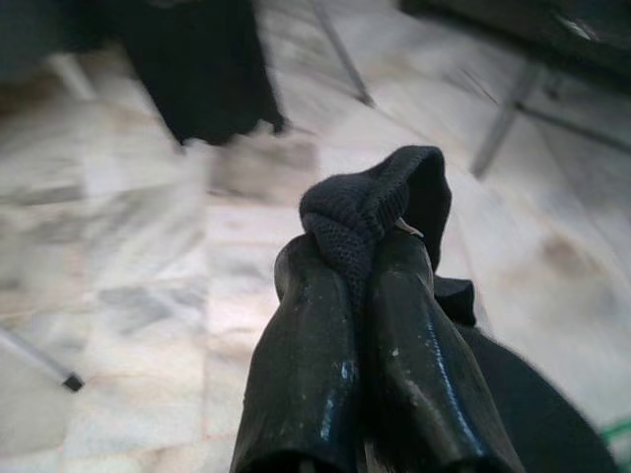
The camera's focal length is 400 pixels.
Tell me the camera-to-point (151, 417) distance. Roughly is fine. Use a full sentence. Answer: The depth of point (151, 417) is 781 mm.
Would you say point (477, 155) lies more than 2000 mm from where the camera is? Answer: Nope.
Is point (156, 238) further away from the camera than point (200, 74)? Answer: Yep.
